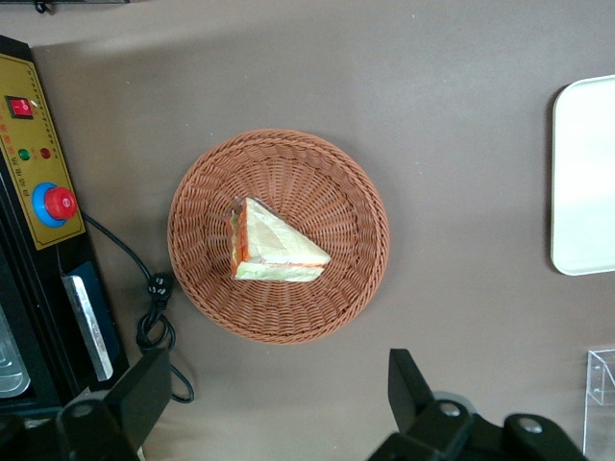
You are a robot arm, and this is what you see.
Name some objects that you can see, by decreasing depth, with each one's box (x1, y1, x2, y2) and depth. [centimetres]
- brown wicker basket: [168, 130, 389, 344], 50.7 cm
- white tray: [552, 76, 615, 276], 49.9 cm
- black yellow control box: [0, 54, 85, 250], 45.7 cm
- sandwich wedge: [229, 198, 331, 281], 43.3 cm

